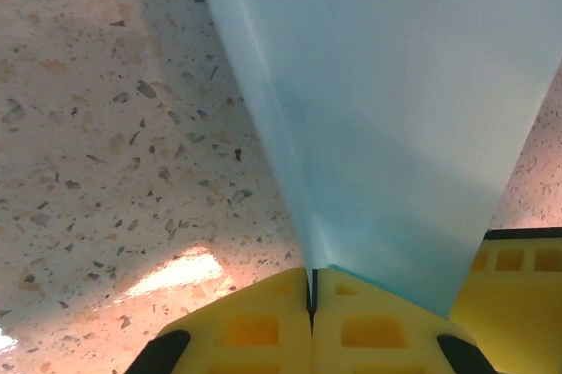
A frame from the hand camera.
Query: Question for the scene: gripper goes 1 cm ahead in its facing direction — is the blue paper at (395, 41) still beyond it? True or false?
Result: True.
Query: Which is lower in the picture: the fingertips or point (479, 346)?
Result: Point (479, 346).
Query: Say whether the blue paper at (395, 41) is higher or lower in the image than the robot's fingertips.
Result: Higher.
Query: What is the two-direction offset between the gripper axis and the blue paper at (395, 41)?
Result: Right: 1.9 cm / up: 5.3 cm.
